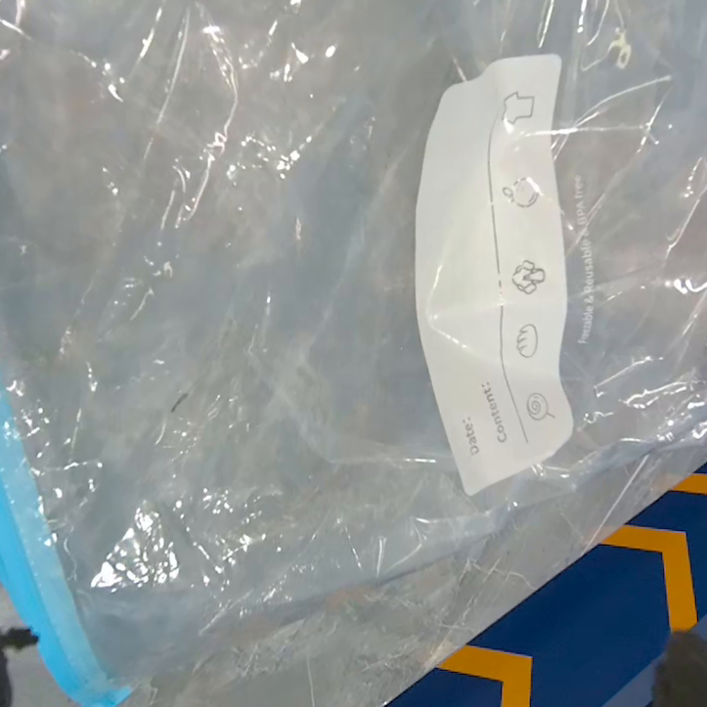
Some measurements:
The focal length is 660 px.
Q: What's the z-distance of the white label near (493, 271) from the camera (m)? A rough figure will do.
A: Approx. 0.23 m.
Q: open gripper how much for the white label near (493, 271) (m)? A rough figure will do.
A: Approx. 0.06 m.
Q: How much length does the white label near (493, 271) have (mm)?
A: Approx. 135 mm.
